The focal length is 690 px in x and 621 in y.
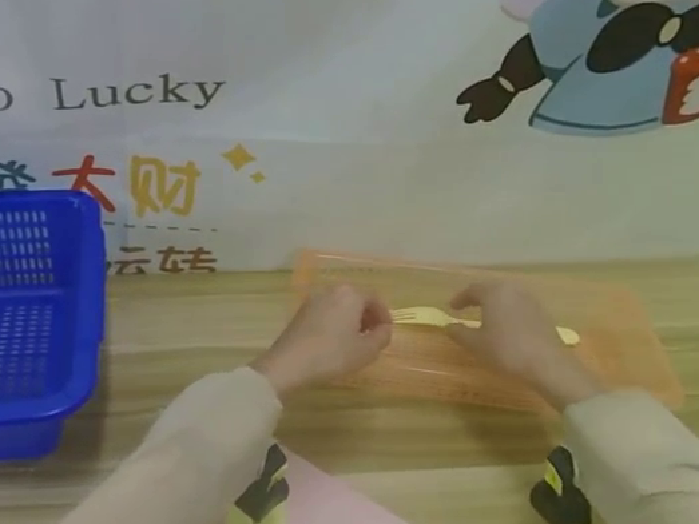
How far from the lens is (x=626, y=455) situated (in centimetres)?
40.1

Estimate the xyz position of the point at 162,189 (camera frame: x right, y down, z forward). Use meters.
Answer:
(-0.163, -0.070, 0.585)

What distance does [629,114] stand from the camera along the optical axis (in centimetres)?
62.6

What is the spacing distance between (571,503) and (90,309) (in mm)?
325

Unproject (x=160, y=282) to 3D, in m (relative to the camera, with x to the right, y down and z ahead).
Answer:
(-0.182, 0.023, 0.652)

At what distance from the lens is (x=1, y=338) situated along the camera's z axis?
550 mm

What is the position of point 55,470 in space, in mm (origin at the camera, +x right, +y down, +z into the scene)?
(-209, 167, 474)

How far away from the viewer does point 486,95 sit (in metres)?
0.557

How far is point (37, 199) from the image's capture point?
1.863 ft

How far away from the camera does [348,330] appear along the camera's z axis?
44.8 cm

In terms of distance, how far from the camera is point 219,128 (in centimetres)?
54.8

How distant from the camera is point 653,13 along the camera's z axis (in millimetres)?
554

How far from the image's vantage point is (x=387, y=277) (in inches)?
23.99

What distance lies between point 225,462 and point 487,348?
0.732 feet
